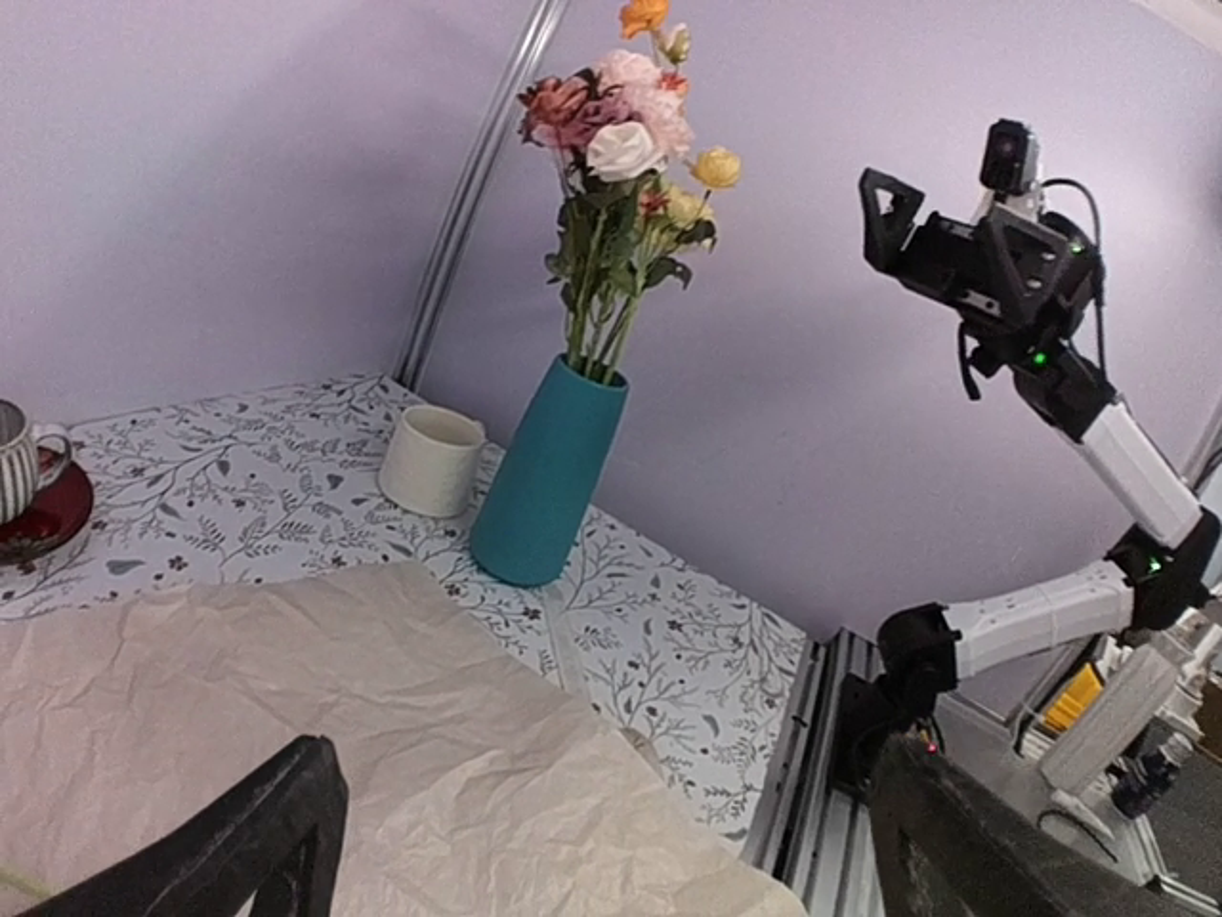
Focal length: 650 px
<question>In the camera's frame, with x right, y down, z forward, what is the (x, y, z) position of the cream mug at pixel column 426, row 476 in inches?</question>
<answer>(-7.0, 1.1, 24.9)</answer>
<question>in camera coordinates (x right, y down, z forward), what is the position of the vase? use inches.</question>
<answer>(-2.7, 2.7, 22.9)</answer>
